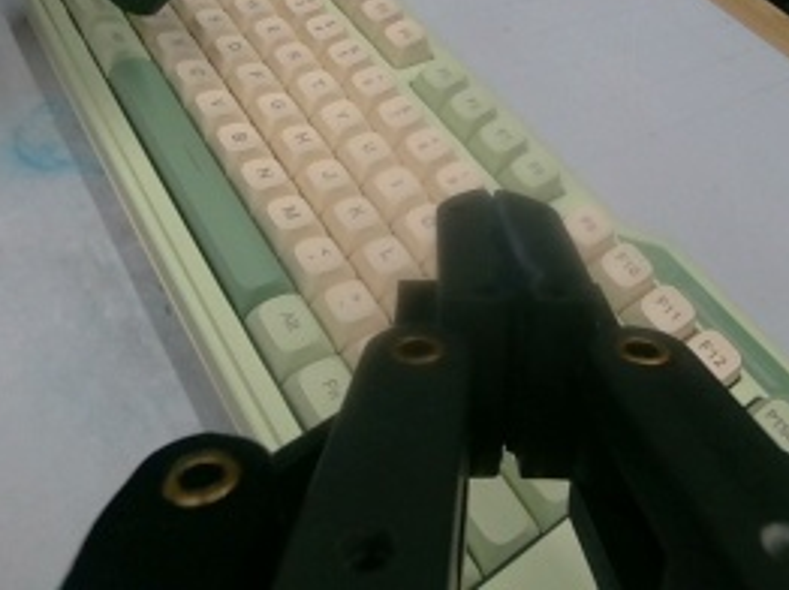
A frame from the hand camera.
Vertical direction of the dark green space bar from the keyboard at (290, 118) in the frame: down
To sit at the horizontal centre of the frame, the dark green space bar should move right.
